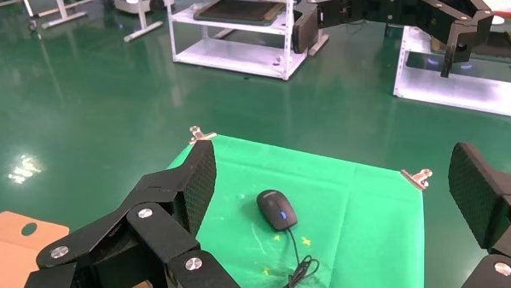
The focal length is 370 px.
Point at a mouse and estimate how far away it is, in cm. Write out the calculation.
Location: (275, 206)
Endpoints: (264, 216), (289, 202)
Size in the image = sqrt((289 - 264)^2 + (216 - 202)^2) = 29 px
Actual size ≈ 5.3 cm
Depth = focal length * actual size / size in the image = 370 * 5.3 / 29 = 67.6 cm
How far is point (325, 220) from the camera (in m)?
0.735
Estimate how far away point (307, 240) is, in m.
0.694
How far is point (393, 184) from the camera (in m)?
0.829
